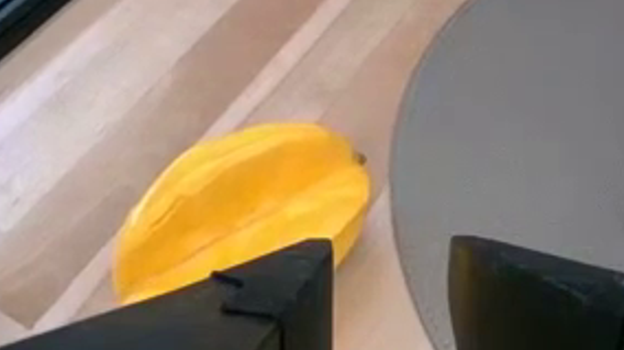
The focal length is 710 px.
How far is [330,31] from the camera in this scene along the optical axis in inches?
15.61

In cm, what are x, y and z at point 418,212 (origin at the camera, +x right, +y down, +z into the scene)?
(4.7, 1.6, 31.4)

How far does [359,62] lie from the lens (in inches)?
14.89

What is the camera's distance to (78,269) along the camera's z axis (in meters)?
0.331

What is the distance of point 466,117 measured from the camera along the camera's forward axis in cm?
34.3

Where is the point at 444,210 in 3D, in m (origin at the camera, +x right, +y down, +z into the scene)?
(0.058, 0.015, 0.312)

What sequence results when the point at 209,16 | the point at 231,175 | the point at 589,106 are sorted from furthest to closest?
the point at 209,16 → the point at 589,106 → the point at 231,175

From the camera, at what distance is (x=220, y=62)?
0.395 m

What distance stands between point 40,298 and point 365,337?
14.7 centimetres

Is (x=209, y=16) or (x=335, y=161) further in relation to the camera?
(x=209, y=16)

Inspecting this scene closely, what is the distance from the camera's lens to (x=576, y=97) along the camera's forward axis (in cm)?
34.2

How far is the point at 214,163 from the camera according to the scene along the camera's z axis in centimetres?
26.0

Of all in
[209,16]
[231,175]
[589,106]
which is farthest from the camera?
[209,16]

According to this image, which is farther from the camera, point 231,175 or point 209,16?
point 209,16

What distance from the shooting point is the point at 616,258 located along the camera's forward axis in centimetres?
28.5

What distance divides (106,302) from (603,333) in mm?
279

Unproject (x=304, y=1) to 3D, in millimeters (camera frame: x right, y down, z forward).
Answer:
(-5, -102, 417)

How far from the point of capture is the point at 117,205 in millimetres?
349

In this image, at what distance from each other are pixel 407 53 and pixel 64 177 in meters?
0.191

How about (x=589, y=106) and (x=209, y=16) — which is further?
(x=209, y=16)

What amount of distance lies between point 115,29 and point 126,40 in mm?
13

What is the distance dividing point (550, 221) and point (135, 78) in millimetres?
234
